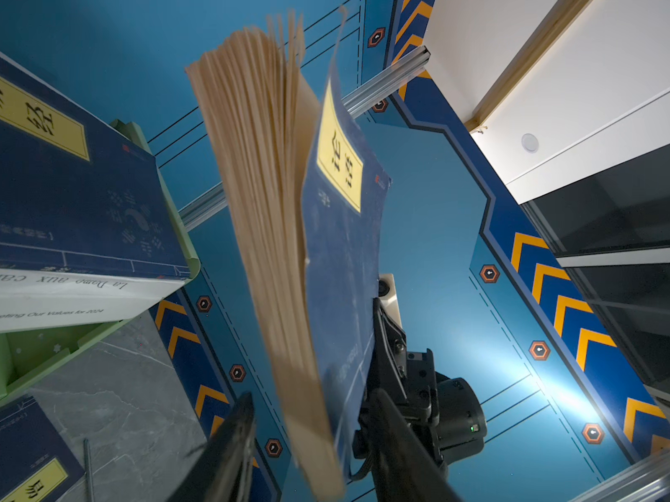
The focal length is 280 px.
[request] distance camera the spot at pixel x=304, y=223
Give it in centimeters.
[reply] It's roughly 9.7cm from the lens.
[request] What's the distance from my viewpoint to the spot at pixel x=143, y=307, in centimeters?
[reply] It's roughly 25.7cm from the lens.
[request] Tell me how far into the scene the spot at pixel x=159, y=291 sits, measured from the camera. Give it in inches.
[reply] Roughly 9.8in.
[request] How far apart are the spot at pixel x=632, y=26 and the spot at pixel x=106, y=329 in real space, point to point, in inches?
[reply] approx 78.6in
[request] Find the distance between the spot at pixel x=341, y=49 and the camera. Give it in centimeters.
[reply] 57.6cm.
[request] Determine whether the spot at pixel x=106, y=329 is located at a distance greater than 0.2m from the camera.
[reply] yes
